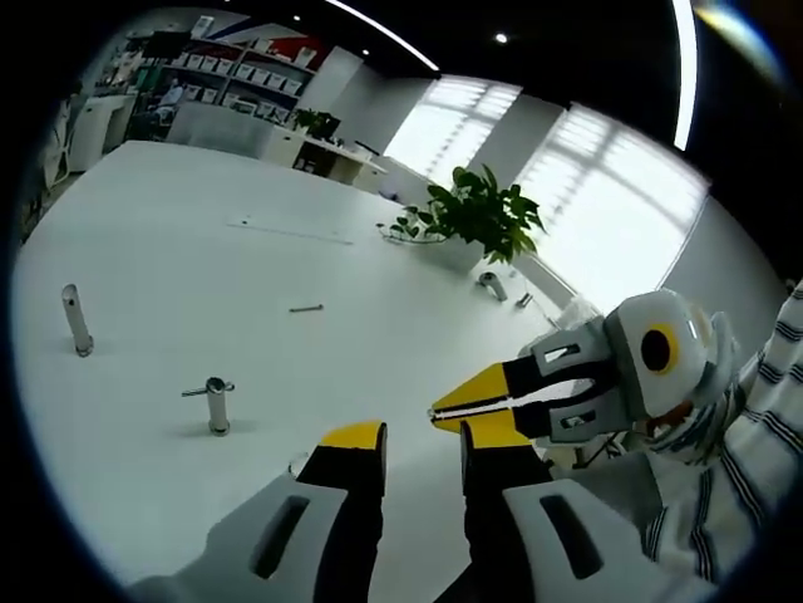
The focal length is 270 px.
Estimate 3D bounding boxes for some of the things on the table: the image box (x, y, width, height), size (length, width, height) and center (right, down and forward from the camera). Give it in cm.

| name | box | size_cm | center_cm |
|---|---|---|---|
| silver metal cylinder | [206, 377, 24, 59] | [1.6, 1.0, 6.4] | [-13.4, 7.7, 14.5] |

